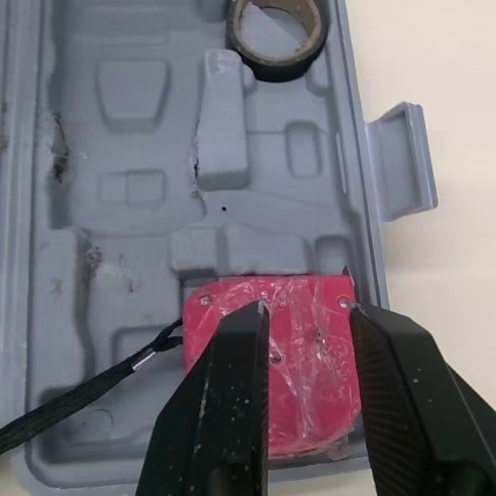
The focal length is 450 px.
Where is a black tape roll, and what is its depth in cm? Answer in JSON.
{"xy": [315, 22], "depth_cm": 18.4}
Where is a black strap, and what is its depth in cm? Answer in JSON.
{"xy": [24, 428], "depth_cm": 12.9}
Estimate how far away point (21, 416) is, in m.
0.132
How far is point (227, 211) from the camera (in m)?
0.167
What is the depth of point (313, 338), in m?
0.145
